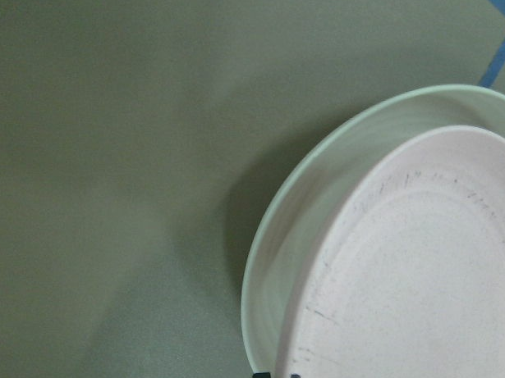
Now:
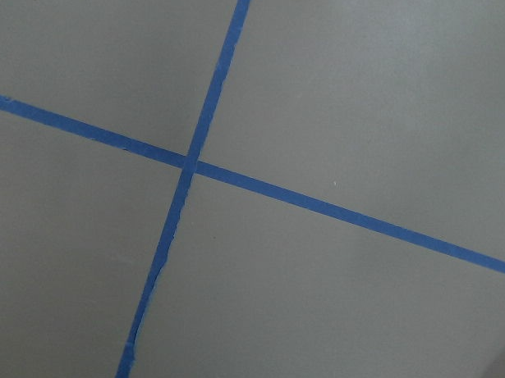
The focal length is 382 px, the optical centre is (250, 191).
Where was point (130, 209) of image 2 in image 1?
out of view
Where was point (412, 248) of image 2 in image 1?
out of view
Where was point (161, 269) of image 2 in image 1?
out of view
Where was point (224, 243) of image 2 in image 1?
out of view
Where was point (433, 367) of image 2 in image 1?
[218, 14]
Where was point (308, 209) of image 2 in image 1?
out of view
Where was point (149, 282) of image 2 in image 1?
out of view
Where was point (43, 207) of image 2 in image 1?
out of view
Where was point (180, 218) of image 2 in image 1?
out of view
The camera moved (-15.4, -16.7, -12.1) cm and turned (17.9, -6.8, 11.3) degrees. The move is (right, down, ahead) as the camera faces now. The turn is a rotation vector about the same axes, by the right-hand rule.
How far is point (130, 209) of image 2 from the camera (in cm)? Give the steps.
In image 1: out of view, so can't triangulate
Depth ≈ 27.6 cm
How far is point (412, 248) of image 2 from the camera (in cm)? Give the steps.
In image 1: out of view, so can't triangulate
Depth ≈ 31.6 cm
